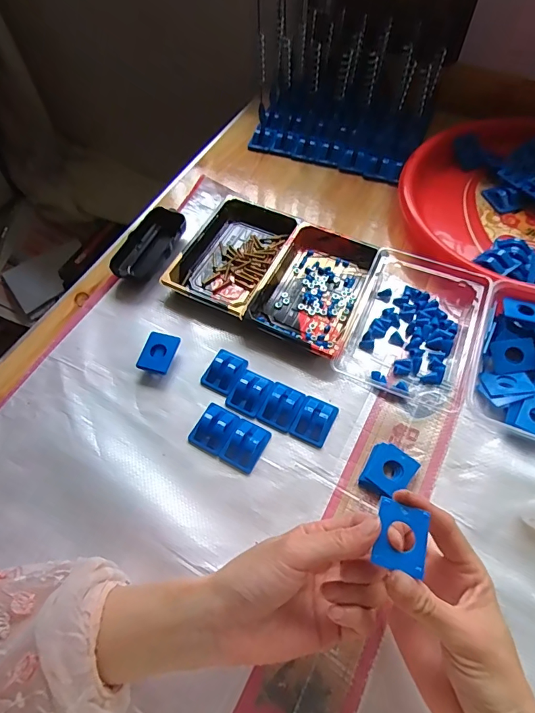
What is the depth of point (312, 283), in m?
0.462
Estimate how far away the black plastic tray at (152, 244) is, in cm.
51.4
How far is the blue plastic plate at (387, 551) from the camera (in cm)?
26.4
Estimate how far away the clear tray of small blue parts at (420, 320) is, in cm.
43.8
